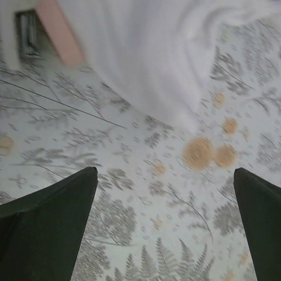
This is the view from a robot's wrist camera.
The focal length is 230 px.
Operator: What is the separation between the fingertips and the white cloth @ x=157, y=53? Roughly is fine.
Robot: 12 cm
